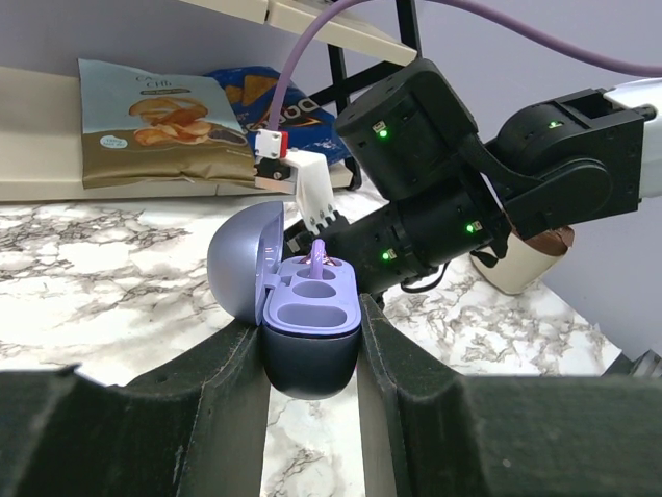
camera range to pixel (565, 199) = 222 mm
pixel (208, 475) depth = 68 mm
pixel (454, 36) to pixel (347, 27) depth separation = 369 mm
pixel (341, 469) distance from lens = 314 mm
